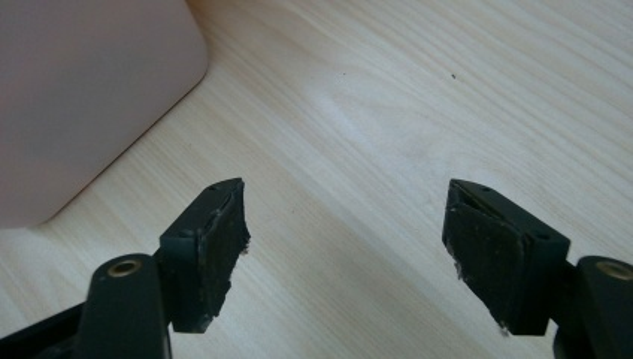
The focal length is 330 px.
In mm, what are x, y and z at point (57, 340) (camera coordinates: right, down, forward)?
(-46, 29, 57)

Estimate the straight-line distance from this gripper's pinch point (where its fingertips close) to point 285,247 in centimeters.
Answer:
7.0

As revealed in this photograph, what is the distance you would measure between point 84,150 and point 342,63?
148mm

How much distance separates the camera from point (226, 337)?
16.0 centimetres

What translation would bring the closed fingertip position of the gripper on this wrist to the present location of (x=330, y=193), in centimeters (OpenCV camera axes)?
(-0.1, 0.1, 6.5)

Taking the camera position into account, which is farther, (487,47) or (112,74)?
(487,47)

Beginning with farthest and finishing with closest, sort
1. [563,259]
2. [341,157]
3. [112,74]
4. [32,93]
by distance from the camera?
[341,157]
[112,74]
[32,93]
[563,259]

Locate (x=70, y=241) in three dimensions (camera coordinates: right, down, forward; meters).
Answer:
(-0.133, 0.034, 0.175)

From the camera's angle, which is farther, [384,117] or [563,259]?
[384,117]

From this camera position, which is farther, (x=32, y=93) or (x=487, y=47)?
(x=487, y=47)

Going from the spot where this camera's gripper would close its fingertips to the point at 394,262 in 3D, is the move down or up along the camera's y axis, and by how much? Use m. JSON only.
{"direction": "down", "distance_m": 0.036}

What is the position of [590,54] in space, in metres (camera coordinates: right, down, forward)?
(0.165, -0.075, 0.194)

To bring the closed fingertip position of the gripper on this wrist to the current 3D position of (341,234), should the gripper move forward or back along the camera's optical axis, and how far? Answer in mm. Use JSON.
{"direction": "forward", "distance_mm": 59}

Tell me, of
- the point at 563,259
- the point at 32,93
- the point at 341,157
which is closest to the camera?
the point at 563,259

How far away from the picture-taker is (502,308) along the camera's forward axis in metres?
0.07

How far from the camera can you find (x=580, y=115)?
18.4cm

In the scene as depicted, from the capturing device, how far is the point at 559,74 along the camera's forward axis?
0.628 ft

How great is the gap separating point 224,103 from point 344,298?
129 mm

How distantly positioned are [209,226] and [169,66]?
0.420 feet

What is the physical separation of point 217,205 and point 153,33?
110 millimetres

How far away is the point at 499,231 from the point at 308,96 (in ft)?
0.46

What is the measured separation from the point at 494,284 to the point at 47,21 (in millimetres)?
162

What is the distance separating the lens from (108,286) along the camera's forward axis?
60 millimetres

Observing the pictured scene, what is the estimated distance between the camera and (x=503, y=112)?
0.19 meters

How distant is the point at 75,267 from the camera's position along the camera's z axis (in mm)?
171

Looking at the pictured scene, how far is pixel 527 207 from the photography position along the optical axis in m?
0.17

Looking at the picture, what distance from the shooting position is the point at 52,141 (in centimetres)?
14.4
